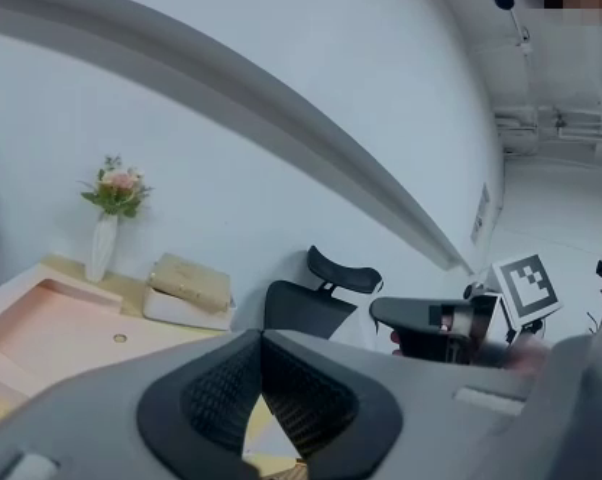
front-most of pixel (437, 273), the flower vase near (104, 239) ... the flower vase near (104, 239)
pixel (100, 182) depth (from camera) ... 39 cm
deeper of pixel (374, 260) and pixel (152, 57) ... pixel (374, 260)
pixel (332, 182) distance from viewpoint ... 97 cm
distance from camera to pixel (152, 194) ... 58 cm
